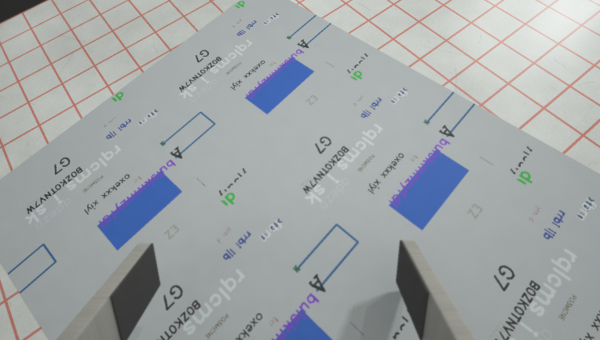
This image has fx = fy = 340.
- Can you tell me which is farther away, the point at 451,175 or the point at 67,64?
= point at 67,64
- How far does the camera sit from the point at 247,20, in m?
= 0.215
- Nearer to camera: the point at 170,1, or the point at 67,182?
= point at 67,182
- What's the distance between the point at 210,165 and the point at 67,182, in m?
= 0.074
- Depth to the point at 349,261, please. Use m.
= 0.143
- Depth reading at the point at 210,165, in m?
= 0.170
